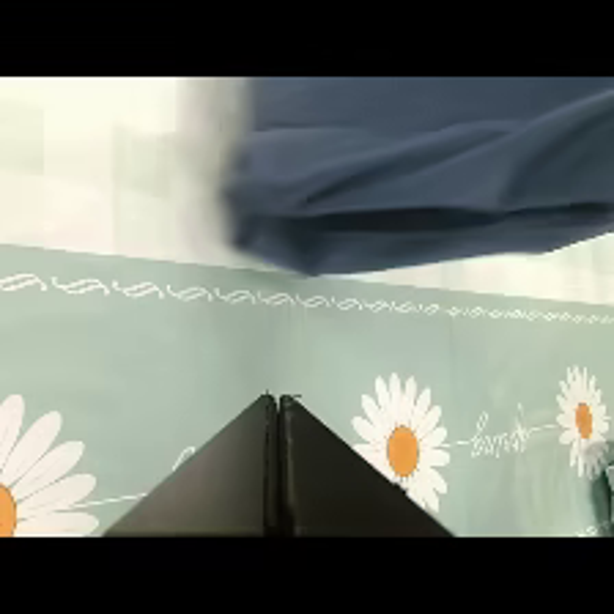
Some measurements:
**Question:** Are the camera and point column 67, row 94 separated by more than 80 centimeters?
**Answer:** no

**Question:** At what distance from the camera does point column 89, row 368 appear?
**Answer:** That's 34.5 centimeters.

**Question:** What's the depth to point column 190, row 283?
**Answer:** About 39.7 centimeters.

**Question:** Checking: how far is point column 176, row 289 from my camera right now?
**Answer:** I'd say 38.9 centimeters.

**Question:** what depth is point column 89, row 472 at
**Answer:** Depth: 33.5 centimeters.

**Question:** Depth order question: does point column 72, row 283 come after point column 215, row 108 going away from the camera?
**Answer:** no

